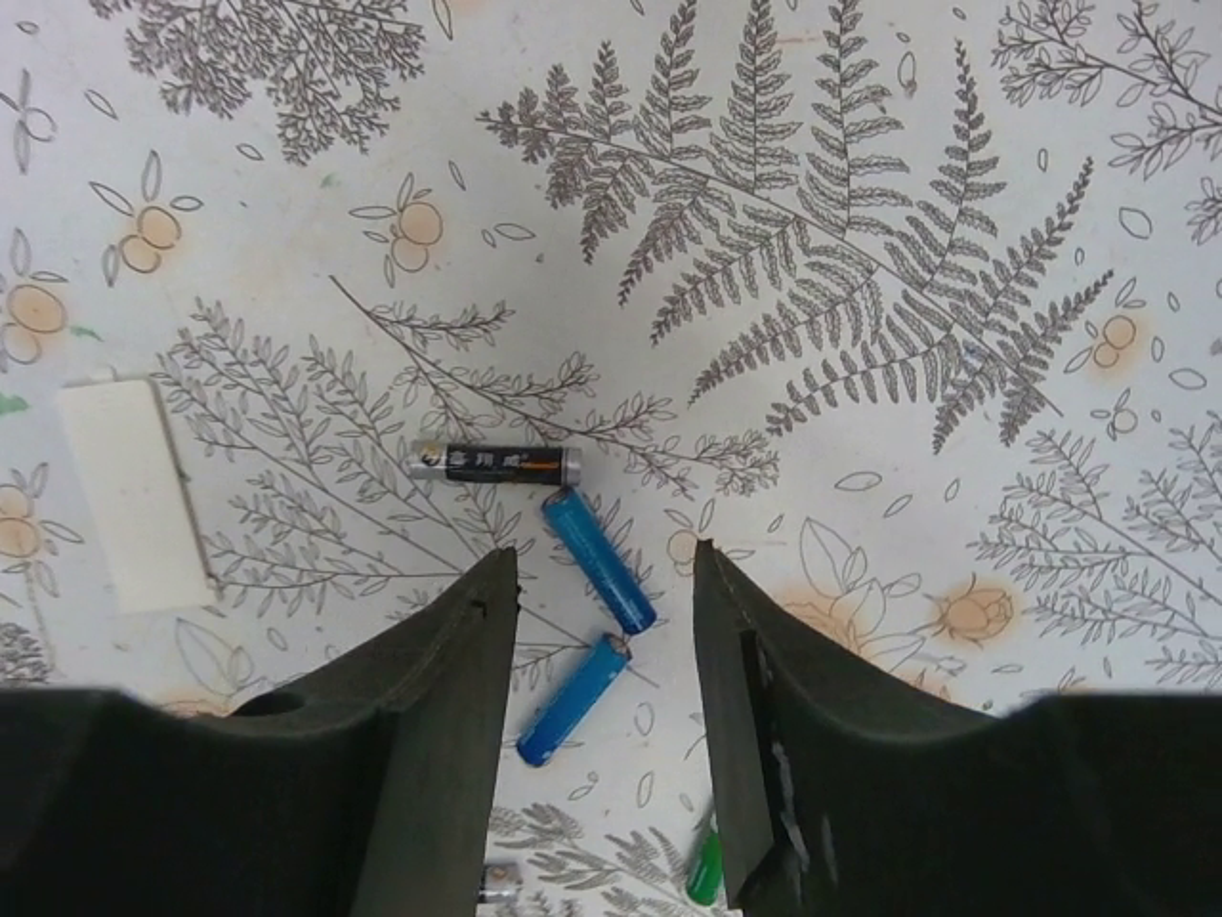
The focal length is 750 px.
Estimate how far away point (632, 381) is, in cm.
18.9
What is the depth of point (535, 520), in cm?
19.8
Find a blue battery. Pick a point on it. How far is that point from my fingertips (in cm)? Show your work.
Where the fingertips would meet: at (604, 563), depth ≈ 14.9 cm
Blue battery: at (569, 516), depth ≈ 19.2 cm
Forward = object depth - fingertip depth = 19.2 - 14.9 = 4.3 cm
Right of the fingertips ≈ -0.9 cm
Down from the fingertips ≈ -0.6 cm
Total distance = sqrt(forward^2 + right^2 + down^2) = sqrt(4.3^2 + (-0.9)^2 + (-0.6)^2) = 4.4 cm
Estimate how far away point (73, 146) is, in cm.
16.8
